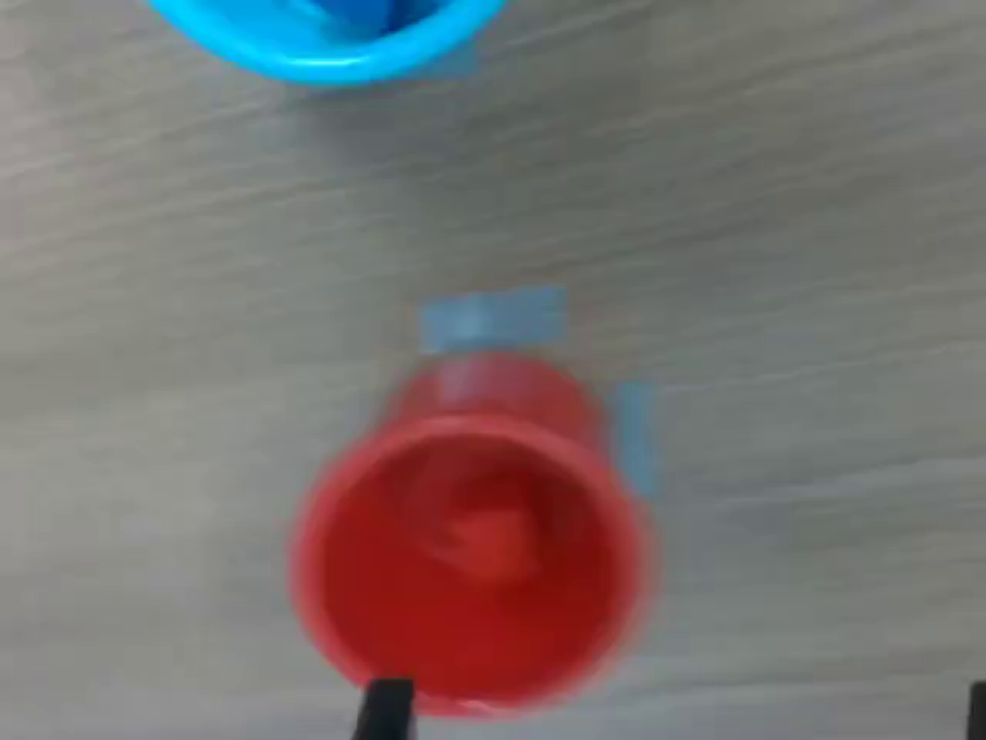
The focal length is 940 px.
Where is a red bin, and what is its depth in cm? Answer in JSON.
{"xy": [470, 555], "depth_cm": 30.0}
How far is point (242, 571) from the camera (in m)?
0.338
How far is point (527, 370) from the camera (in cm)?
28.4
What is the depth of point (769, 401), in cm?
30.1
